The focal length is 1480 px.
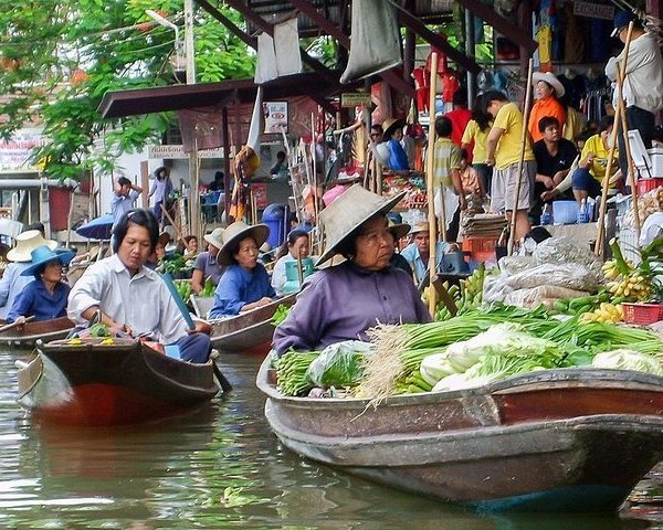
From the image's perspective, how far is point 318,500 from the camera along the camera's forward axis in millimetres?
6688

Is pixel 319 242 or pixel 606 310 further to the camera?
pixel 319 242

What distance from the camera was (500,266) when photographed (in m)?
10.4

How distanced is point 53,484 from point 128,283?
7.32 ft

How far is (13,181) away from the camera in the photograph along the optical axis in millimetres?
35750

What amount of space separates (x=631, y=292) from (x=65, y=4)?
18697mm

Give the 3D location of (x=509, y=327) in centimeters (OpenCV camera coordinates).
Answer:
(76, 27, 629)

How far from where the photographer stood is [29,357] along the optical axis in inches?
578

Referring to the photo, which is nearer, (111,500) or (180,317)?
(111,500)

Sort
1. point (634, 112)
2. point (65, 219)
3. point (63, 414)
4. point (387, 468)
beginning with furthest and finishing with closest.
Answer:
1. point (65, 219)
2. point (634, 112)
3. point (63, 414)
4. point (387, 468)

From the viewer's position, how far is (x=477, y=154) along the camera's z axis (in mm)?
14164

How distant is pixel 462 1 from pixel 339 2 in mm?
5300

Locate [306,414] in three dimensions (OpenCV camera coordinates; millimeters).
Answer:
(-116, 697, 6879)

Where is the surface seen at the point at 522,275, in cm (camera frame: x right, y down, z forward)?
(124, 7, 960)

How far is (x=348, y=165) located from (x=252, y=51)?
6190mm

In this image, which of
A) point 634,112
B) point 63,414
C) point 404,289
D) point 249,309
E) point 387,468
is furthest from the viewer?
point 249,309

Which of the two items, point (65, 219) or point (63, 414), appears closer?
point (63, 414)

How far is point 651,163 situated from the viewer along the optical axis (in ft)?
36.4

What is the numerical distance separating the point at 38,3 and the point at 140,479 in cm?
1930

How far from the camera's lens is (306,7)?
50.0 ft

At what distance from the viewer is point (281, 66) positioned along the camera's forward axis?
57.1ft

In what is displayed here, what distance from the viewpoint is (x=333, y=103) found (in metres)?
20.6

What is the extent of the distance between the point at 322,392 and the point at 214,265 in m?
10.8
